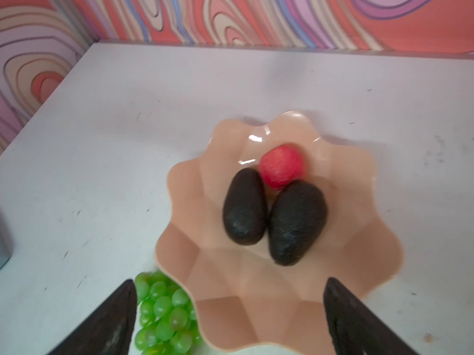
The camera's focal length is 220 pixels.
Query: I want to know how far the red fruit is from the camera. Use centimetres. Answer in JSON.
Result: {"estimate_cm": 25.1}
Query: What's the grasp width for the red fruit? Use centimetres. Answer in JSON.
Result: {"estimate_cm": 5.4}
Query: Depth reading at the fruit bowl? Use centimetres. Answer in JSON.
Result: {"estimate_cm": 23.1}
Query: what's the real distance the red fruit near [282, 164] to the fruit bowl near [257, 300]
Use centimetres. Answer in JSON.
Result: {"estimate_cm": 14.1}
